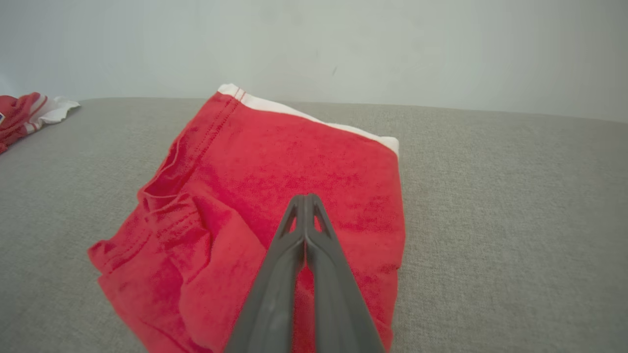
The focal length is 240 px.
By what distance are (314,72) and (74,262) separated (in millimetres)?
471

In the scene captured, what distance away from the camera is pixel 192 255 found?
0.123 m

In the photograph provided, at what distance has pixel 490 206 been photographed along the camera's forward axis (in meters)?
0.179

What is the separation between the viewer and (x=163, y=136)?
29.1 cm

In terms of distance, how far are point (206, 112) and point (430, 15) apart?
405 mm

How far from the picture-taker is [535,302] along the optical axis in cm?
12.8

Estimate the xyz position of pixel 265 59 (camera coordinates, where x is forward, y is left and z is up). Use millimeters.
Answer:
(495, 103, 281)

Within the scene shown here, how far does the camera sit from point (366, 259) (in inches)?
5.42

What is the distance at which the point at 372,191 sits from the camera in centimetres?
16.1

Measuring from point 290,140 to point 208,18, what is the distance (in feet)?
1.548

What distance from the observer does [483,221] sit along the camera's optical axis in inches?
6.65

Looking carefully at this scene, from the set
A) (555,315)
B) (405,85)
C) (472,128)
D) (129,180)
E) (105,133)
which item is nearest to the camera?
(555,315)

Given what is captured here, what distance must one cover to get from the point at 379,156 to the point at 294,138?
64mm

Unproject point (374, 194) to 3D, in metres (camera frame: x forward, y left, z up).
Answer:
(0.160, -0.040, 0.000)

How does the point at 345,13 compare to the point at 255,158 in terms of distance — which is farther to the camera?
the point at 345,13

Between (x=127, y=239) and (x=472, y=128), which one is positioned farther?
(x=472, y=128)

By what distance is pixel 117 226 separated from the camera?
0.631 feet

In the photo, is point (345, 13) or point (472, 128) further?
point (345, 13)

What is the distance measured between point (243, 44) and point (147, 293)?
516mm

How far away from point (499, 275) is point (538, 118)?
0.273 metres

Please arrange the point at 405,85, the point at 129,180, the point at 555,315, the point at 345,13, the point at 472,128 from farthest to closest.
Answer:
1. the point at 405,85
2. the point at 345,13
3. the point at 472,128
4. the point at 129,180
5. the point at 555,315

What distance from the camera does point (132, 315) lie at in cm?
11.9

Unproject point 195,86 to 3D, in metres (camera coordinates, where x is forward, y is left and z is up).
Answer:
(0.576, 0.290, 0.263)
